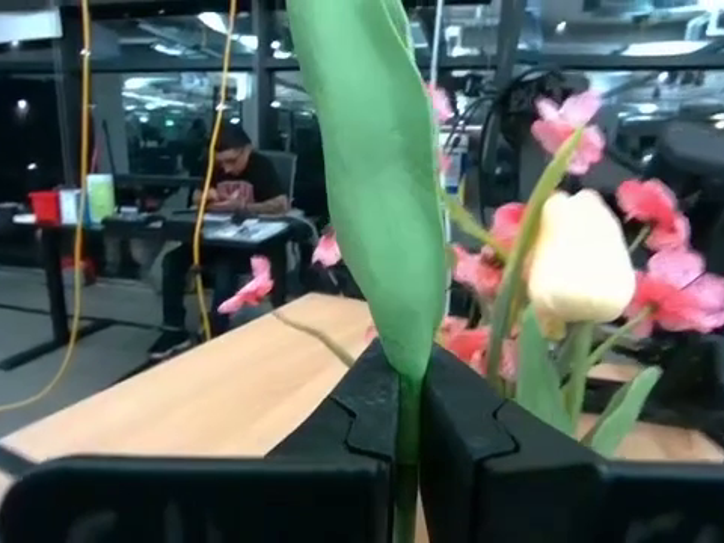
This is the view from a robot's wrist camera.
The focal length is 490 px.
How far is the spot at x=344, y=61 from where the picture was taken? Report lengths in mm.
Looks like 92 millimeters.
For this image, determine the depth of the spot at x=714, y=430. Report lengths in mm.
Around 290 millimeters.
What's the camera depth reading for the spot at x=370, y=272? Report lengths in mm.
It's about 92 millimeters away.
How much extra depth does the spot at x=67, y=380 have over the spot at x=429, y=234? Report lengths in mm.
By about 2166 millimeters.
The spot at x=166, y=89 closer than 5000 millimeters to the lens?
yes
